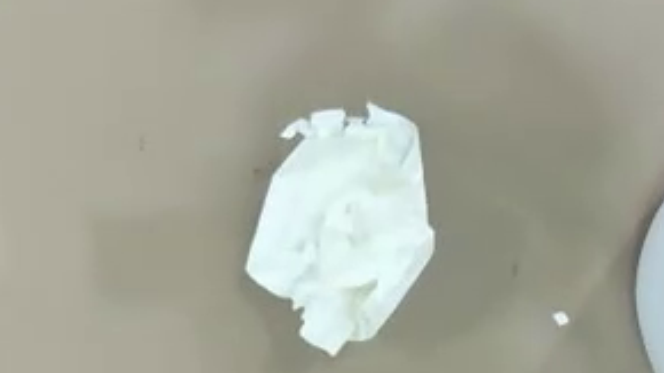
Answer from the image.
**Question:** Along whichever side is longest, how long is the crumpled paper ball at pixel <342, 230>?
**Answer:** Roughly 7.4 centimeters

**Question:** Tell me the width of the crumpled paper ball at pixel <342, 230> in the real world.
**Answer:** Roughly 5.2 centimeters

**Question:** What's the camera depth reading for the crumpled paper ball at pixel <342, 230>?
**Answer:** Roughly 23.7 centimeters

